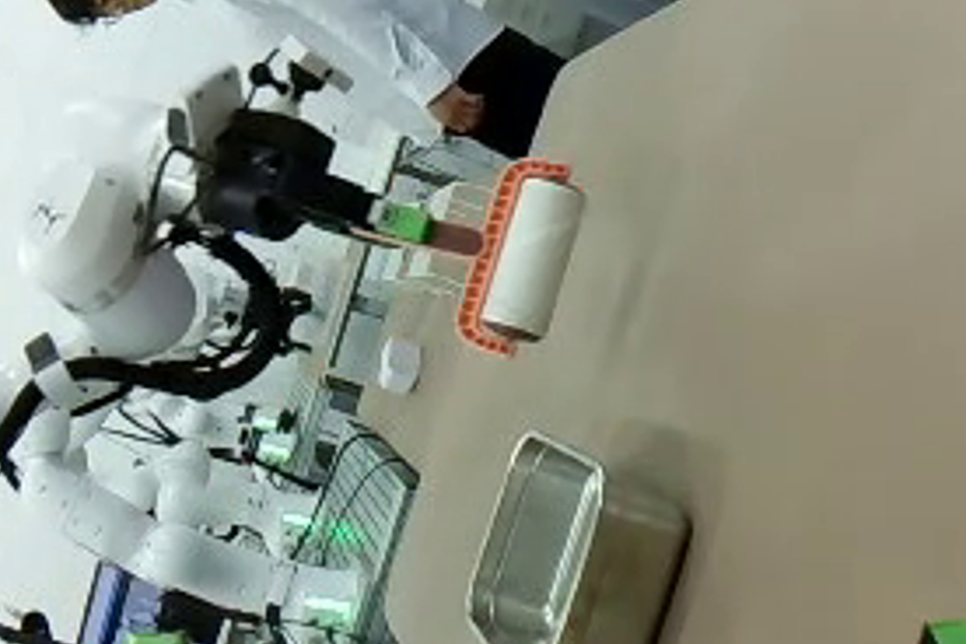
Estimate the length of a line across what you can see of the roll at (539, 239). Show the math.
True span ≈ 10.3 cm
Edge pixels: (510, 333), (557, 183)
Span in pixels = √((557 − 510)² + (333 − 183)²) = 157 px
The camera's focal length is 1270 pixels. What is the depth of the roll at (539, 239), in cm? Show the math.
Depth = focal length × true span / span in pixels = 1270 × 10.3 / 157 = 83.3 cm
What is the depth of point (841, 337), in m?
0.565
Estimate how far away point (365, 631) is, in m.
2.140
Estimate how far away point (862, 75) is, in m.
0.628
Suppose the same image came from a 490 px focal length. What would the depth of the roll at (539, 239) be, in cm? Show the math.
Depth = focal length × true span / span in pixels = 490 × 10.3 / 157 = 32.1 cm
